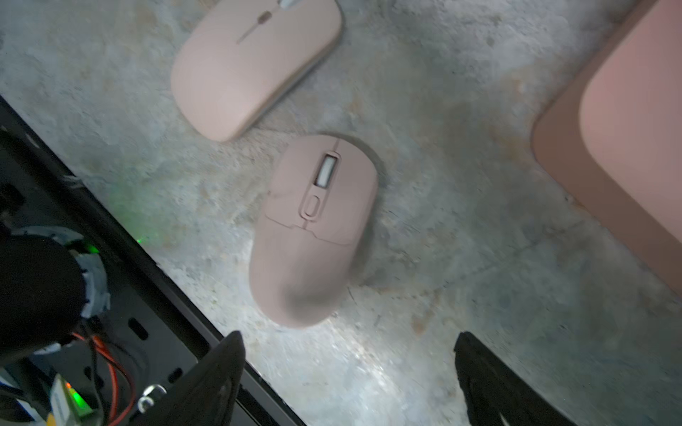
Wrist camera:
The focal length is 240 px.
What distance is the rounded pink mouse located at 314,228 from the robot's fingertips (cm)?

5 cm

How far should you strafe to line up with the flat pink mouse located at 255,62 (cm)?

5 cm left

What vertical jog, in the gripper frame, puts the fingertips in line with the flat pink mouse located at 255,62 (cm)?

10 cm up

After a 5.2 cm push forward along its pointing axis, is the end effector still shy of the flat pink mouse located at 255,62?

Yes

